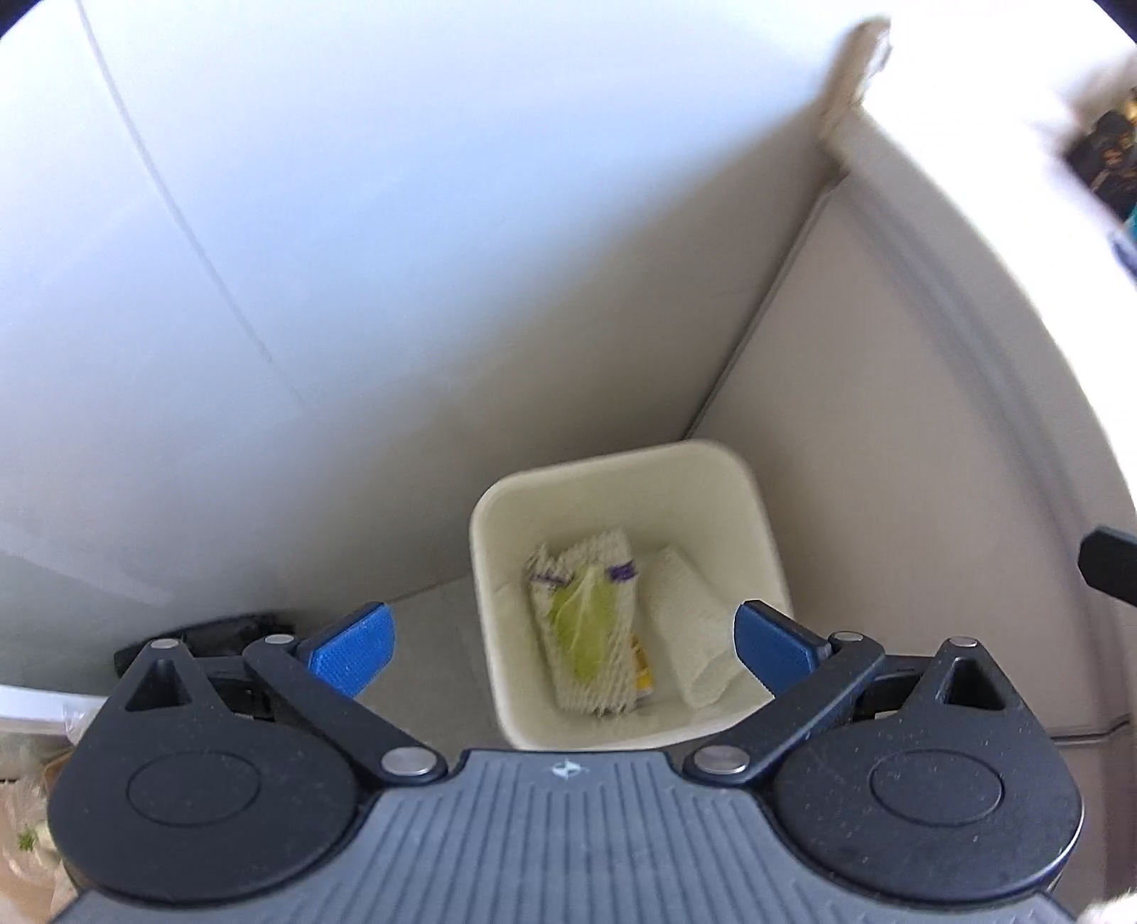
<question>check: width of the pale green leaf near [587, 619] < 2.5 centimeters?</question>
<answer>no</answer>
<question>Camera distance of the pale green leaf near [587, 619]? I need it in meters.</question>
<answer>0.438</answer>
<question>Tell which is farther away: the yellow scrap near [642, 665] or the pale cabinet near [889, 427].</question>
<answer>yellow scrap</answer>
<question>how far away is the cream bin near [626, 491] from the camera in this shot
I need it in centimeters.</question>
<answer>38.7</answer>
